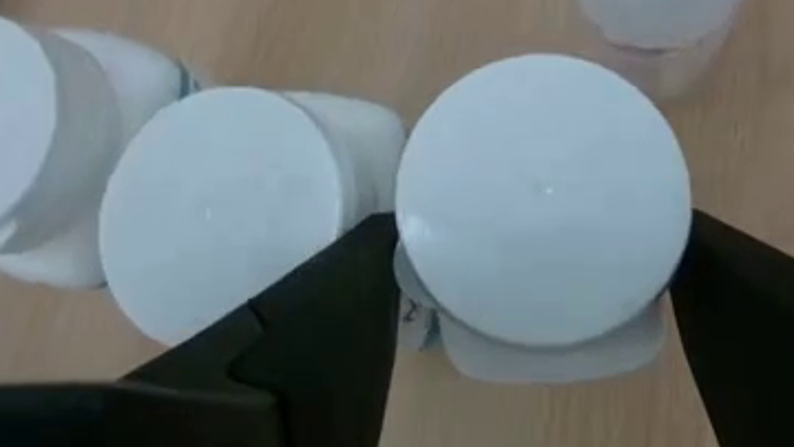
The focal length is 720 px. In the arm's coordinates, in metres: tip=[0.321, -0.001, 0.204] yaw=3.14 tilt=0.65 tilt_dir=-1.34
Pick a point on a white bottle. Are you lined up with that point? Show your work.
White bottle: at (542, 206)
Where the gripper would land if lowered straight down: (532, 245)
Gap right in the picture ≈ 0.003 m
Gap up in the picture ≈ 0.004 m
Picture right, in the arm's axes = (cos(yaw), sin(yaw)) = (cos(3.14), sin(3.14)) = (-1.000, 0.002)
Picture up, in the arm's axes = (-sin(yaw), cos(yaw)) = (-0.002, -1.000)
Move = gap right · picture right + gap up · picture up = 0.003 · (-1.000, 0.002) + 0.004 · (-0.002, -1.000) = (-0.003, -0.004) m
Goal = tip + move = (0.321, -0.001) + (-0.003, -0.004) = (0.318, -0.005) m
Length of the move = √((-0.003)² + (-0.004)²) = 0.005 m
Lined up (within 0.02 m)? 0.005 < 0.02, so yes
